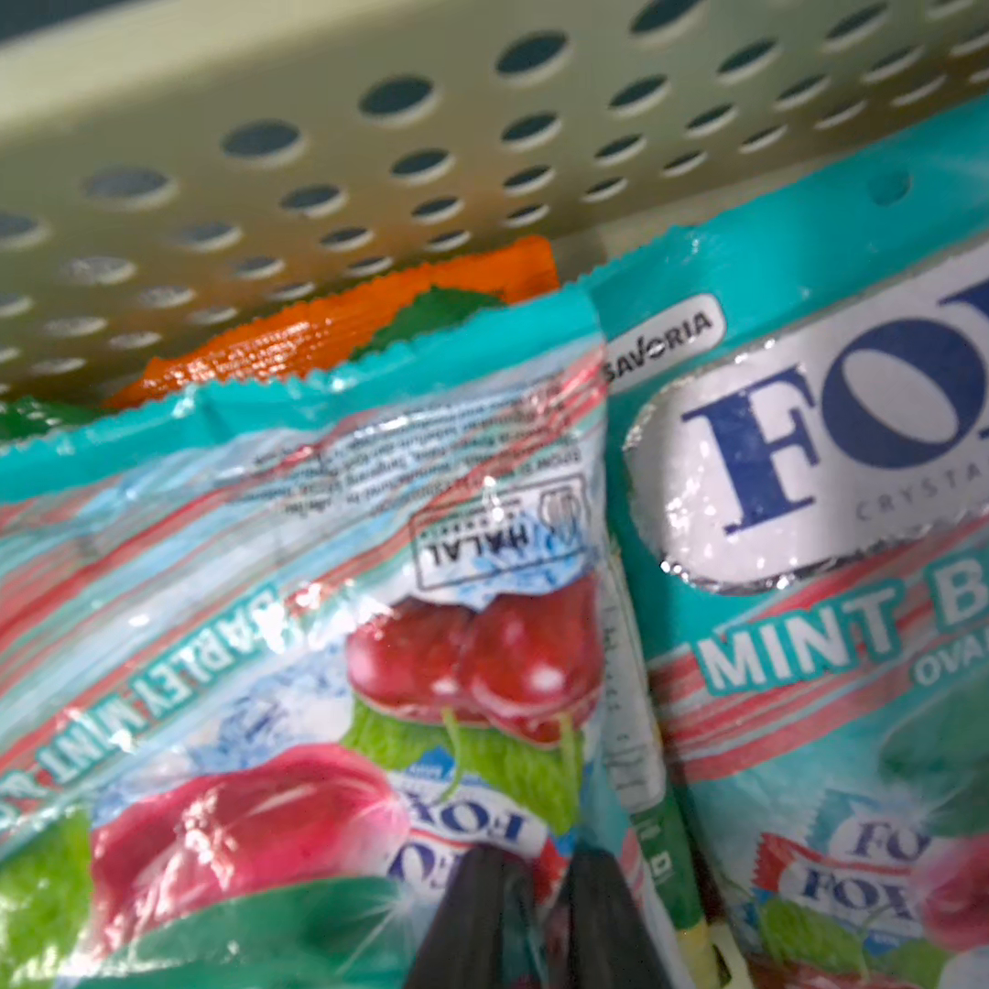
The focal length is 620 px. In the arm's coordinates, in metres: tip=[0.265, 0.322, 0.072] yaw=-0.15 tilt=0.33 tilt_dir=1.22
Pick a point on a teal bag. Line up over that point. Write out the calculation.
Teal bag: at (196, 714)
Going straight down, the gripper lands at: (526, 887)
Error right in the picture ≈ -0.052 m
Error up in the picture ≈ 0.023 m
Picture right, in the arm's axes = (cos(yaw), sin(yaw)) = (cos(-0.15), sin(-0.15)) = (0.989, -0.149)
Picture up, in the arm's axes = (-sin(yaw), cos(yaw)) = (0.149, 0.989)
Move = error right × picture right + error up × picture up = -0.052 × (0.989, -0.149) + 0.023 × (0.149, 0.989) = (-0.048, 0.030) m
Goal = tip + move = (0.265, 0.322) + (-0.048, 0.030) = (0.217, 0.352) m
Length of the move = √((-0.048)² + 0.030²) = 0.057 m
Already lined up (within 0.02 m)? 0.057 ≥ 0.02, so no
